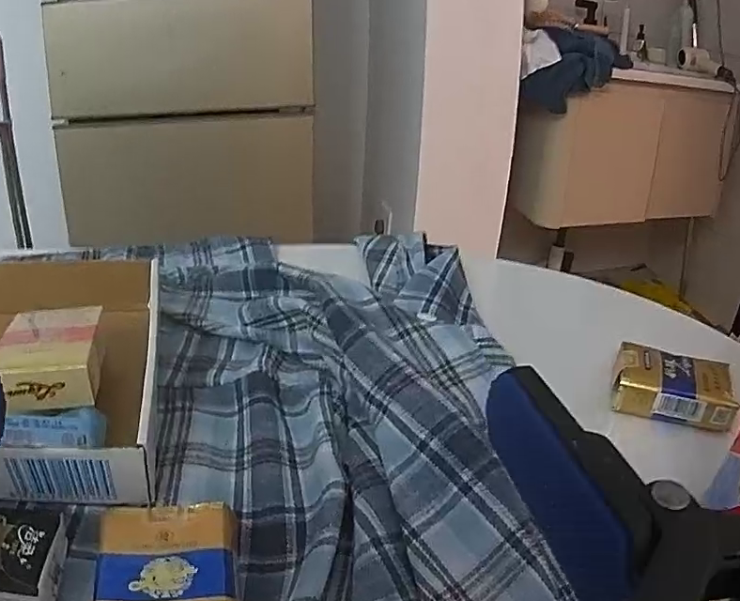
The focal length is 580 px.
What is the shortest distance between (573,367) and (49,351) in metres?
0.321

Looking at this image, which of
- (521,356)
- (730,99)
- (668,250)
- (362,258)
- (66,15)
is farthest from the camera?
(668,250)

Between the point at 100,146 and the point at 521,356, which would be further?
the point at 100,146

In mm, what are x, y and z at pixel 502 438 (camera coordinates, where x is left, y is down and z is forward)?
(-27, 27, 109)

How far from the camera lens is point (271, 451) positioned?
284 mm

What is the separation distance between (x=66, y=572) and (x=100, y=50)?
988 millimetres

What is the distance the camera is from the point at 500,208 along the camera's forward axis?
1.391 meters

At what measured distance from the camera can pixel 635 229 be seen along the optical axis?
2043mm

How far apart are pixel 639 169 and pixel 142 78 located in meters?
1.259

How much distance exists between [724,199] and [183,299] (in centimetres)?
189.2

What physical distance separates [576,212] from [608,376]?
46.03 inches

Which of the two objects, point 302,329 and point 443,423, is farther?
point 302,329

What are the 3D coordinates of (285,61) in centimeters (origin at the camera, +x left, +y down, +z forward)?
(14.9, -44.8, 101.3)

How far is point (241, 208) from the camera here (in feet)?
3.722

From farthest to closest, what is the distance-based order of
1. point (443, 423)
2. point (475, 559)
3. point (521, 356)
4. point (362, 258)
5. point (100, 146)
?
point (100, 146), point (362, 258), point (521, 356), point (443, 423), point (475, 559)

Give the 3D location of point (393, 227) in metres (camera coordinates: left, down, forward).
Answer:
(-0.063, -0.187, 1.497)

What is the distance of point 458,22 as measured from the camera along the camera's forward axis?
3.709 ft

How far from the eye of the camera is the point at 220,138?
105.0 centimetres

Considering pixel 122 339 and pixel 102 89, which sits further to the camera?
pixel 102 89

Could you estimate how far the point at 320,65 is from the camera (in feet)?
5.032

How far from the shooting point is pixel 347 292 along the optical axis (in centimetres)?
35.2

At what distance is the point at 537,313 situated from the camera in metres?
0.439

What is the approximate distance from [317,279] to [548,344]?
17.5cm
